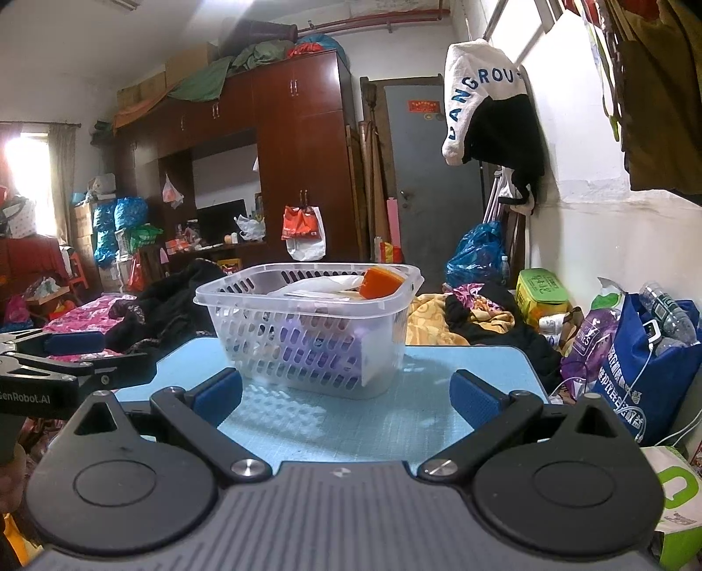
Give me the difference in range between the spot at (x=551, y=223) and the spot at (x=442, y=394), the first being farther.
[a] 0.82 metres [b] 1.88 metres [c] 1.24 metres
a
Give me the difference in range between the purple bag at (x=588, y=343) and the orange box at (x=380, y=283), the first being farther.
[a] 0.13 metres [b] 0.08 metres [c] 0.34 metres [d] 0.21 metres
c
Give me the difference in range between the spot at (x=235, y=89) and the spot at (x=461, y=302), the first being farther.
[a] 2.35 metres [b] 1.08 metres
b
quick check: the spot at (x=107, y=326) or the spot at (x=120, y=79) closer to cam?
[a] the spot at (x=107, y=326) [b] the spot at (x=120, y=79)
a
What's the length of the vector from the spot at (x=120, y=79) to the purple bag at (x=588, y=343)?
[a] 2.56 metres [b] 4.89 metres
b
